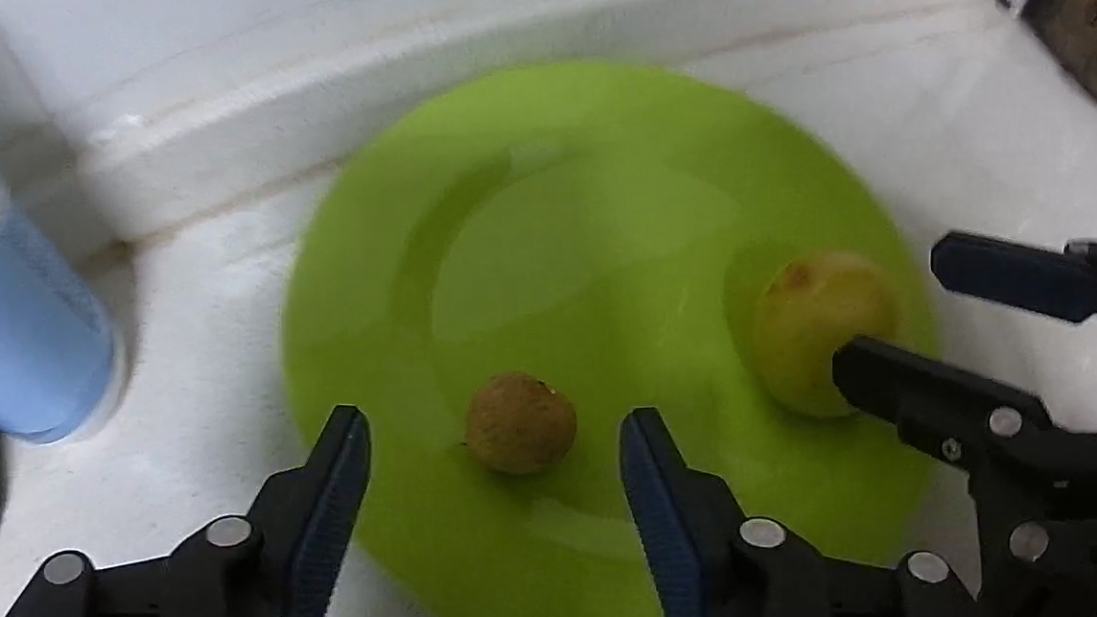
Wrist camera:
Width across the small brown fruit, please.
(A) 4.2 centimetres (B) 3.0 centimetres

B

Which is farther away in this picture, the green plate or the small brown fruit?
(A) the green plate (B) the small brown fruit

A

